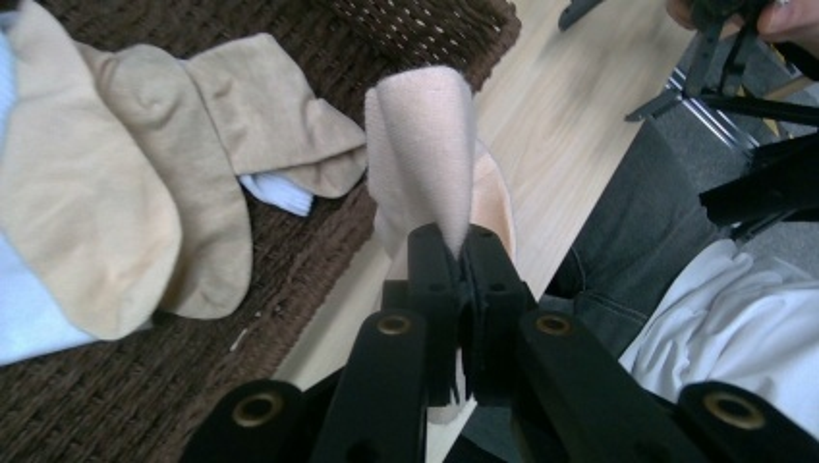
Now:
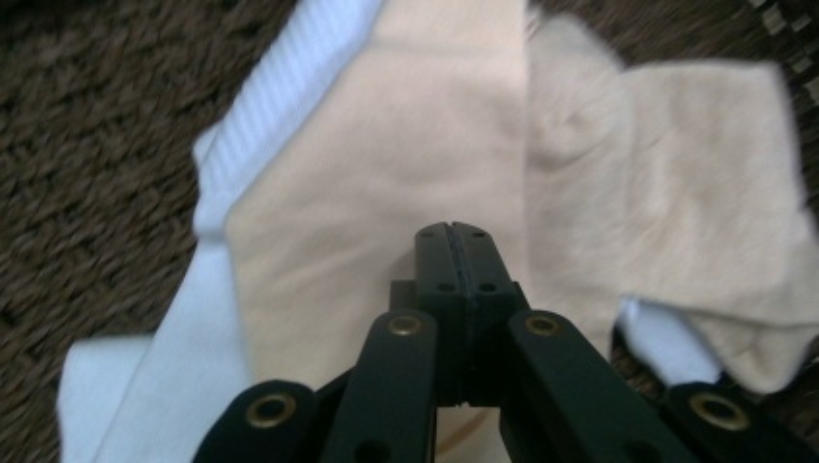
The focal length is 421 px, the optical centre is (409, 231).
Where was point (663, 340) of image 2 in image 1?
[274, 190]
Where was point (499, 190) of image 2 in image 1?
[119, 148]
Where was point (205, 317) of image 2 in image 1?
[5, 256]
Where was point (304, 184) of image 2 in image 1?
[15, 177]
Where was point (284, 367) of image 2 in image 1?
[50, 262]
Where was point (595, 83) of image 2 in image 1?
[161, 77]
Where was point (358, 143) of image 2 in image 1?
[33, 150]
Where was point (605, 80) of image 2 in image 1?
[166, 72]
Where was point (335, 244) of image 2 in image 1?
[48, 199]
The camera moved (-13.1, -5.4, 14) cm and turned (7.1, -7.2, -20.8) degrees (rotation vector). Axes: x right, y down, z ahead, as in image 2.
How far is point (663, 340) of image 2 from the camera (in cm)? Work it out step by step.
Same point in image 1: (274, 190)
Lens distortion: small
Corrected for the turn = (274, 190) rotated by (-7.1, 7.2, 20.8) degrees = (343, 208)
Parallax in x = 343 - 663 = -320 px
Pixels from centre = 343 - 409 = -66 px
Depth = (focal length * move right - pixels from centre * move ahead) / parallax = (421 * (-13.1) - (-66) * 14) / (-320) = (-5515.1 - (-924)) / (-320) = -4591.1 / (-320) = 14.3 cm
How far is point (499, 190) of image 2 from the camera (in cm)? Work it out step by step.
Same point in image 1: (119, 148)
Lens distortion: small
Corrected for the turn = (119, 148) rotated by (-7.1, 7.2, 20.8) degrees = (231, 125)
Parallax in x = 231 - 499 = -268 px
Pixels from centre = 231 - 409 = -178 px
Depth = (focal length * move right - pixels from centre * move ahead) / parallax = (421 * (-13.1) - (-178) * 14) / (-268) = (-5515.1 - (-2492)) / (-268) = -3023.1 / (-268) = 11.3 cm
